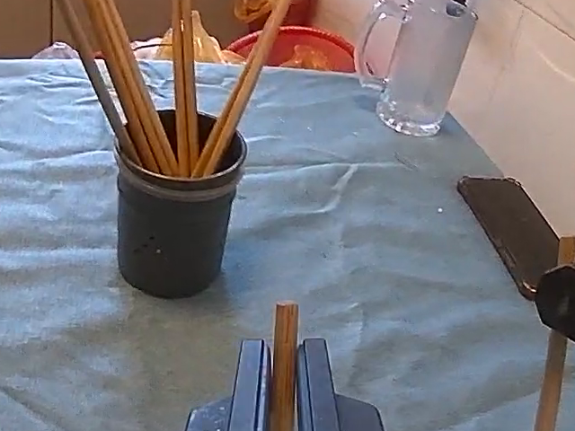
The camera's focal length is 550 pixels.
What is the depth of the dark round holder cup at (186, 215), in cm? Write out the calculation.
Physical size: about 7.0 cm
Edge pixels: (118, 217), (229, 215)
Apparent size = sqrt((229 - 118)^2 + (217 - 215)^2) = 111 px
Distance from the camera = focal length * physical size / apparent size = 550 * 7.0 / 111 = 34.7 cm
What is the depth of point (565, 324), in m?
0.136
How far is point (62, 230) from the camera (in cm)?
39.3
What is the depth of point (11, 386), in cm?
28.4
